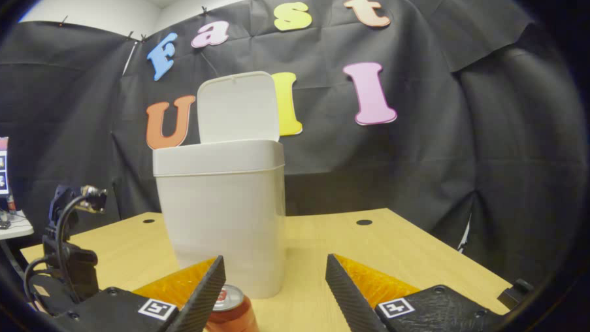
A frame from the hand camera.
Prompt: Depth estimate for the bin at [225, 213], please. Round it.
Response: 0.25 meters

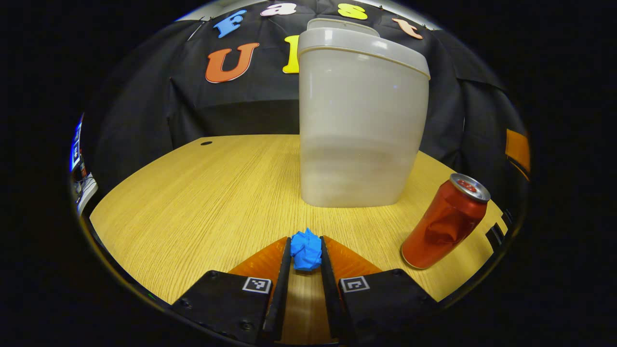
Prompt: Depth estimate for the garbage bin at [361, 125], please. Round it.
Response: 0.17 meters

